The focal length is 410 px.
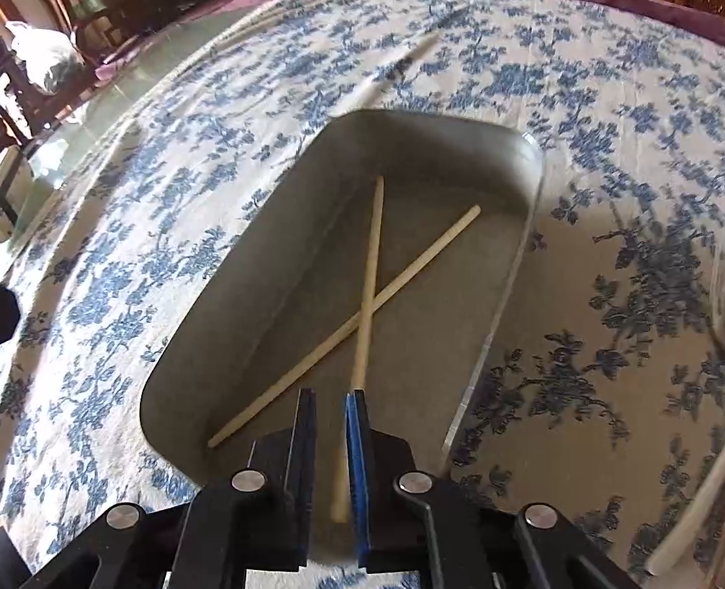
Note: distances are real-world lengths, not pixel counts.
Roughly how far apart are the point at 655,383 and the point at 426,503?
155mm

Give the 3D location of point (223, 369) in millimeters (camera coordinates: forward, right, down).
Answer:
(191, -69, 37)

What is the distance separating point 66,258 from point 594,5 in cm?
70.6

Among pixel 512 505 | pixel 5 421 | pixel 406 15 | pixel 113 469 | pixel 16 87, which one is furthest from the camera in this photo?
pixel 16 87

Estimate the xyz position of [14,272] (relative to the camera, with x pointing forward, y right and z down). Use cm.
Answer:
(33.4, -39.2, -2.9)

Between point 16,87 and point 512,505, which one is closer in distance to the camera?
point 512,505

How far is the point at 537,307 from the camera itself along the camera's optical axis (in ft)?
0.628

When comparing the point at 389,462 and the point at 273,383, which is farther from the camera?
the point at 273,383

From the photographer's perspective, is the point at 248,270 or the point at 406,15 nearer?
the point at 248,270

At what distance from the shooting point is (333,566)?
0.480 feet

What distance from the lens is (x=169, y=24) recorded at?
1.167 metres

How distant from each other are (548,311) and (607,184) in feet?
0.354

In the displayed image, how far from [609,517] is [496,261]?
0.462ft

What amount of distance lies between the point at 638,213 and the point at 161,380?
0.278 meters

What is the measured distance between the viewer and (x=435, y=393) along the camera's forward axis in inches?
7.11

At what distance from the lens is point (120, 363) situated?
0.753 feet

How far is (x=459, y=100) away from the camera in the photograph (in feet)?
0.968

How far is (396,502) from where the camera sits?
0.076m

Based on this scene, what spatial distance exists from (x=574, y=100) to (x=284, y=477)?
33.5cm

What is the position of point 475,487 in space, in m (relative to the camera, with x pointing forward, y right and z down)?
(0.154, 0.049, 0.082)

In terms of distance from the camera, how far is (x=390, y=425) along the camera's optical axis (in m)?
0.177

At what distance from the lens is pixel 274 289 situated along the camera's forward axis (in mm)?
213

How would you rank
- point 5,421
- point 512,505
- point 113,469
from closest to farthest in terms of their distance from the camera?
point 512,505 < point 113,469 < point 5,421
